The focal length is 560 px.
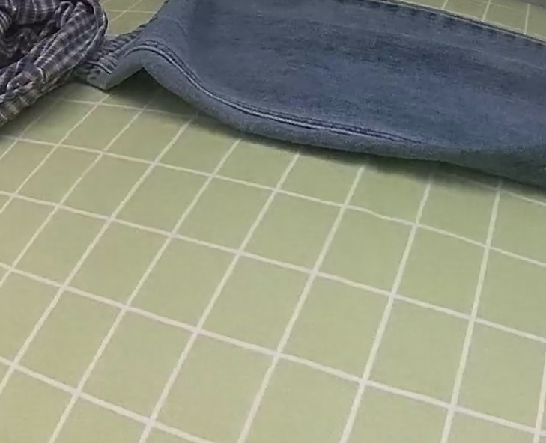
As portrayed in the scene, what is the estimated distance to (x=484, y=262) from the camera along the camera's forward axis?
0.265 metres

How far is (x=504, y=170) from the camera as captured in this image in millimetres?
295

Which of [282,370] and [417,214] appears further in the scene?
[417,214]

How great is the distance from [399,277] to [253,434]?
0.337 ft

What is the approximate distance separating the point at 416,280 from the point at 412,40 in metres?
0.211

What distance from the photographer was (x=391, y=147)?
0.305 metres

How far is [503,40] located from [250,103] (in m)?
0.221

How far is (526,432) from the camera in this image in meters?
0.200

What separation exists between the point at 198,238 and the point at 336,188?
0.080 m

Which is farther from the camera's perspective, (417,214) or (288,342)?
(417,214)

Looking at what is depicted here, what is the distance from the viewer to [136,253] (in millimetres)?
280

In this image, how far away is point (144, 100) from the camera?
379 mm

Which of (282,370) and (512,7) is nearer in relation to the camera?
(282,370)

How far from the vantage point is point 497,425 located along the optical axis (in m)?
0.204

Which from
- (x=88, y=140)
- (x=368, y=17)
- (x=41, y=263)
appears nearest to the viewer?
(x=41, y=263)

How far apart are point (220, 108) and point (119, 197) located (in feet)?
0.272

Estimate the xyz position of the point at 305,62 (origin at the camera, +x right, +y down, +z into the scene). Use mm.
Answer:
(20, -116, 394)

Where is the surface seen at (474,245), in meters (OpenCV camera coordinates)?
(0.102, 0.011, 0.272)

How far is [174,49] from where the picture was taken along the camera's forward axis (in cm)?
36.1

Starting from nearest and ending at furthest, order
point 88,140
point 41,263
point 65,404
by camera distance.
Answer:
point 65,404 → point 41,263 → point 88,140

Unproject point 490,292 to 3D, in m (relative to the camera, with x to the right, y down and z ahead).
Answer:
(0.104, 0.032, 0.252)

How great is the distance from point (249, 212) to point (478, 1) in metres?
0.355

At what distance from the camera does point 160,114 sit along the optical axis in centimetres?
36.4
